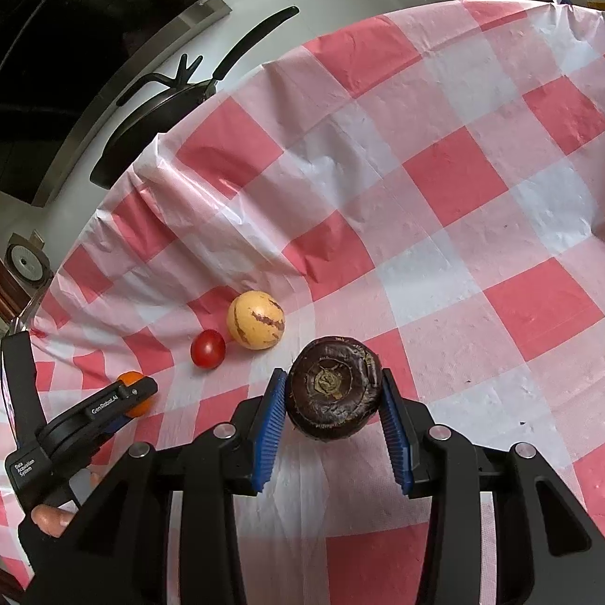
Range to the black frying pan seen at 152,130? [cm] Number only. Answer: 33.6
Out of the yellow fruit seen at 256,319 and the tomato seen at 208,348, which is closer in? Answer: yellow fruit
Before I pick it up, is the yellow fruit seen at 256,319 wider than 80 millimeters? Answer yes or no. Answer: no
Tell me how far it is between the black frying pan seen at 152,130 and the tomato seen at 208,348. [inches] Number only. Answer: 15.2
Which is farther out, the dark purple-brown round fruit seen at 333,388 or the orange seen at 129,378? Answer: orange
